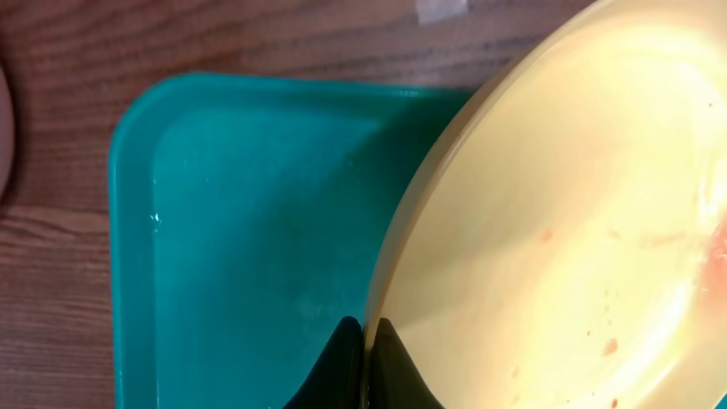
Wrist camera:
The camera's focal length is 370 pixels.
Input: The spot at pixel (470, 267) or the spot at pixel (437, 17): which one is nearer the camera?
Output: the spot at pixel (470, 267)
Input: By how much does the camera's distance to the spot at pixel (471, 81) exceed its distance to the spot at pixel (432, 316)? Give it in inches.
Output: 3.4 inches
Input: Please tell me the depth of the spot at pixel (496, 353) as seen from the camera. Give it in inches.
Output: 4.3 inches
